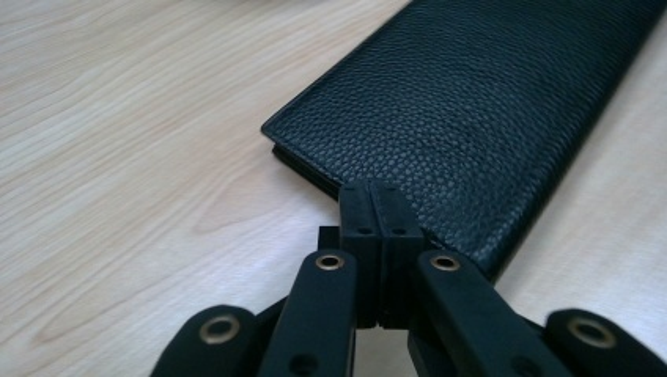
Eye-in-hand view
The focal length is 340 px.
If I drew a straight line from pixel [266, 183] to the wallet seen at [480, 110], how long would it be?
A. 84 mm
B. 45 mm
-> A.
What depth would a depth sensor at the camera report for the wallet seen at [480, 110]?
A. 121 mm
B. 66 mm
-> A.
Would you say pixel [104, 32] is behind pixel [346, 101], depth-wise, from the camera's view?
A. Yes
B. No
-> A.
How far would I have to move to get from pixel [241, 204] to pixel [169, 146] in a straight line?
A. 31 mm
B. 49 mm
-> B.
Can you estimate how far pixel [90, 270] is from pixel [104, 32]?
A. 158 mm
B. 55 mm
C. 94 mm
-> A.
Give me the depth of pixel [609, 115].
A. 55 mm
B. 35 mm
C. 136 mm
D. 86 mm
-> C.
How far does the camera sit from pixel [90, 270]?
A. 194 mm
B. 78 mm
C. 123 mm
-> C.
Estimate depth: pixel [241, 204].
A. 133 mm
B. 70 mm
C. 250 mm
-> A.
